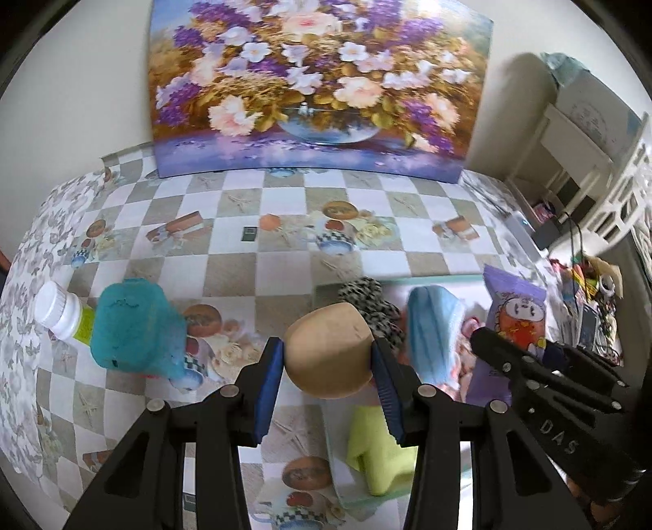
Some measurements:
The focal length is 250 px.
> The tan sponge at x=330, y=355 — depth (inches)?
4.5
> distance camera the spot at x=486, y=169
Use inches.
20.2
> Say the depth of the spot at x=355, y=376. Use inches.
4.5
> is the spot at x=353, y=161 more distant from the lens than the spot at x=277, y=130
yes
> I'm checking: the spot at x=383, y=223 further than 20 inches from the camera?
no
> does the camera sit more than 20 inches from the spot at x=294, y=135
no
